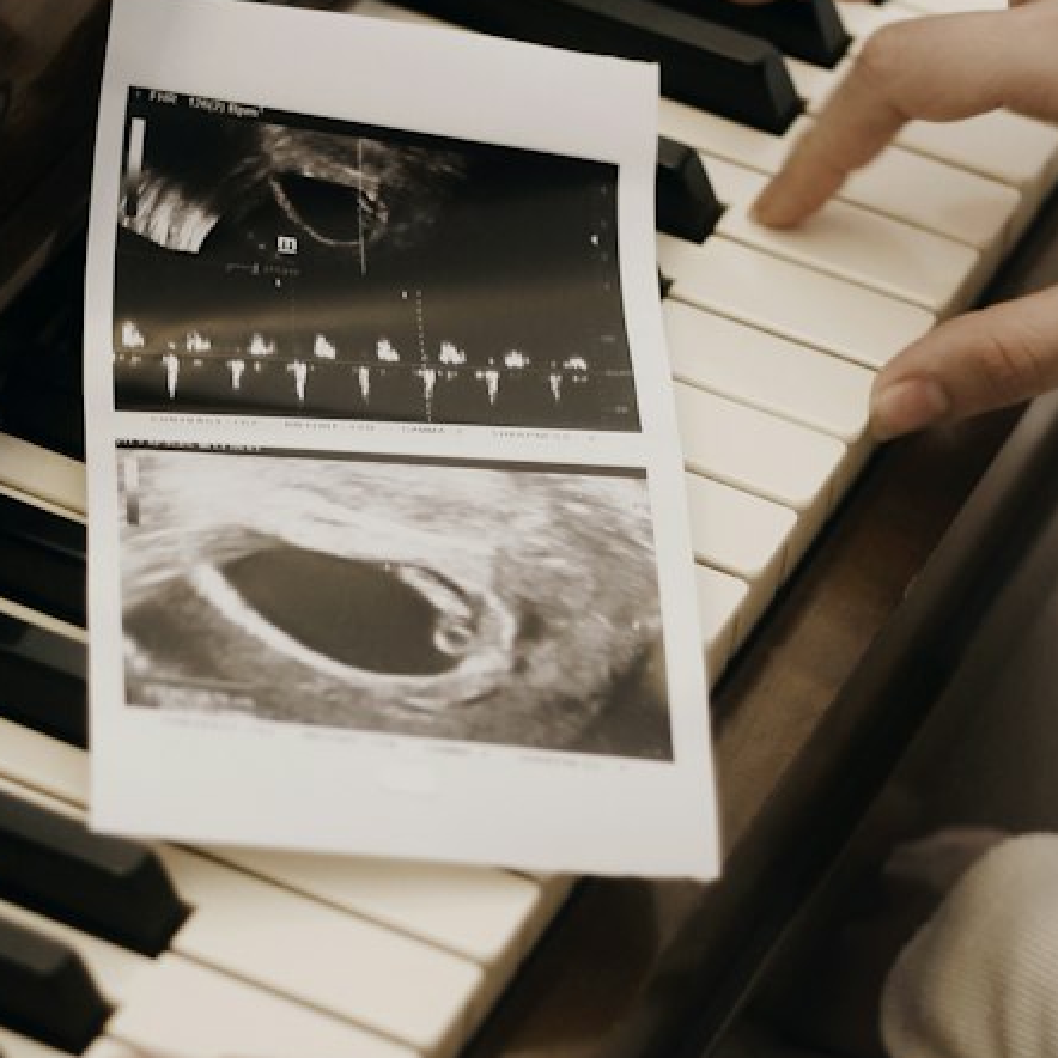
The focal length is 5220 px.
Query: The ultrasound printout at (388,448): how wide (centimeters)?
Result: 10.4
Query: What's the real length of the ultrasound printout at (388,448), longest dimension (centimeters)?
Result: 15.4
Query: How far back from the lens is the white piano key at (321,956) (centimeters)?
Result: 86.0
